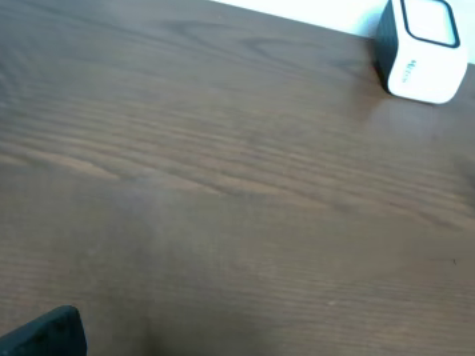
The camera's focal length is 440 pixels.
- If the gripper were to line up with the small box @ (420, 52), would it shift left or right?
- Relative to the end effector, the small box @ (420, 52) falls on the right.
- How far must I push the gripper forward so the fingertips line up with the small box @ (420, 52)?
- The remaining forward travel before the fingers are even with the small box @ (420, 52) is 16.4in.
